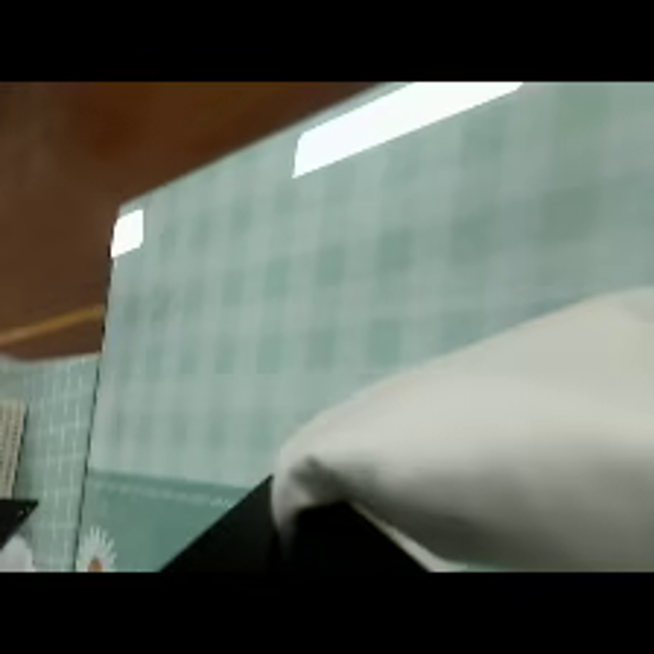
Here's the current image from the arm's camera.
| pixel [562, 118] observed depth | 39.3 cm |
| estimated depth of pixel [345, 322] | 48.9 cm |
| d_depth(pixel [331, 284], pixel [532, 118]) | 9.8 cm |
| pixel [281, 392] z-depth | 52.7 cm |
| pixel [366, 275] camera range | 48.0 cm |
